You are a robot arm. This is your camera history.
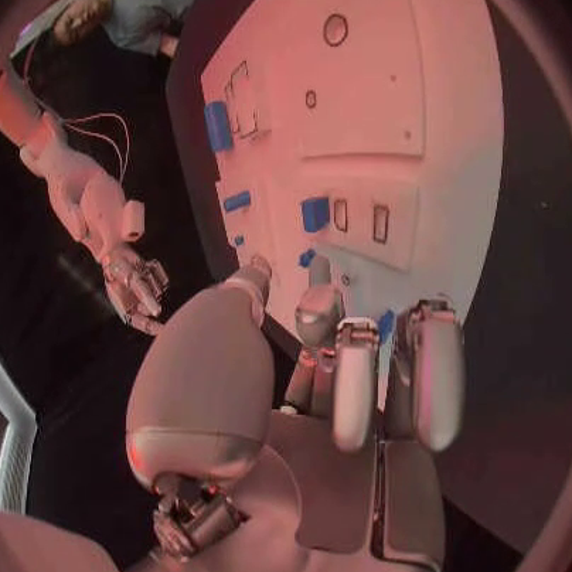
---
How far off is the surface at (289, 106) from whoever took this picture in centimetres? The estimated depth of the surface at (289, 106) from the camera is 15.6 centimetres.
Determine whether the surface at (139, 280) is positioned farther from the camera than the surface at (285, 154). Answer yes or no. Yes.
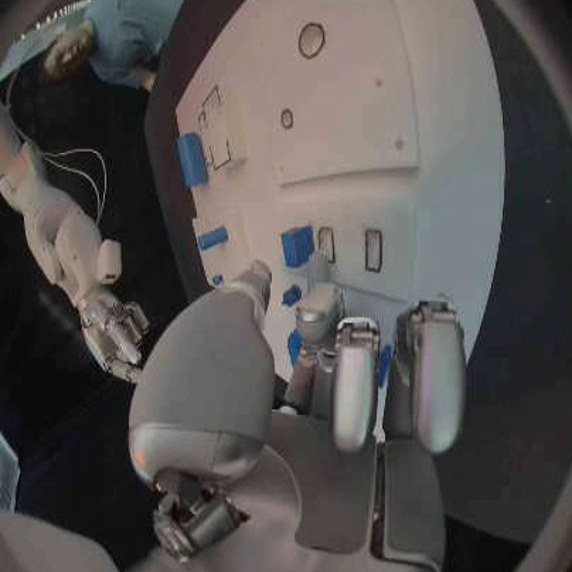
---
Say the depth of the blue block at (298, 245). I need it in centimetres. The camera depth at the blue block at (298, 245) is 14.1 centimetres.
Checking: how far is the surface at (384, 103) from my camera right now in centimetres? The camera is separated from the surface at (384, 103) by 8.3 centimetres.
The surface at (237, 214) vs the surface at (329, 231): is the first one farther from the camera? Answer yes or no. Yes.
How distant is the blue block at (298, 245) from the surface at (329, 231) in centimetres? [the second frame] The distance from the surface at (329, 231) to the blue block at (298, 245) is 2.5 centimetres.
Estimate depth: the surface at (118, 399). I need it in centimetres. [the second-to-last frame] The camera depth at the surface at (118, 399) is 65.7 centimetres.
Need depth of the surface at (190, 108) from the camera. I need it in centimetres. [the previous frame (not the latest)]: Seen from the camera, the surface at (190, 108) lies at a depth of 31.7 centimetres.
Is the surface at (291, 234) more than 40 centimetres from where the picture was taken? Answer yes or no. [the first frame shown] No.
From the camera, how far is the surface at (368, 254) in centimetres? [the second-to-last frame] The surface at (368, 254) has a depth from the camera of 15.2 centimetres.
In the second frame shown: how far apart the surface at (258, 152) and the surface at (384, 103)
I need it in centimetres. As the crow flies, the surface at (258, 152) to the surface at (384, 103) is 11.7 centimetres.
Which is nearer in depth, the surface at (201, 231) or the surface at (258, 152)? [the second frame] Between the surface at (201, 231) and the surface at (258, 152), the one closer to the camera is the surface at (258, 152).
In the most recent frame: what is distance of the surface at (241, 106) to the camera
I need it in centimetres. From the lens, the surface at (241, 106) is about 15.7 centimetres away.
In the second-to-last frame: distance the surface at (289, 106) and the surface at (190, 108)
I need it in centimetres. The surface at (190, 108) lies at a distance from the surface at (289, 106) of about 31.1 centimetres.
